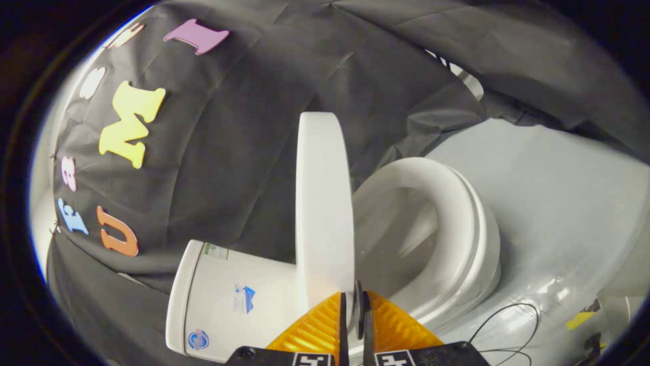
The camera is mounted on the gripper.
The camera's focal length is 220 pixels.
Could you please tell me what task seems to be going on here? Moving a toilet seat or lid
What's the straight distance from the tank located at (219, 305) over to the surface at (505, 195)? Approx. 81.5 cm.
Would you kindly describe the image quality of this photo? The view is a wide, fisheye-like image with strong curved distortion and dark corners.
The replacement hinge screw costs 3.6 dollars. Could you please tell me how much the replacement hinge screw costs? The replacement hinge screw costs 3.6 dollars.
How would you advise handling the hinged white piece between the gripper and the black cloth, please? Swing it gently on its hinge
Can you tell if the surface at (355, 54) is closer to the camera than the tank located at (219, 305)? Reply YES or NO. NO.
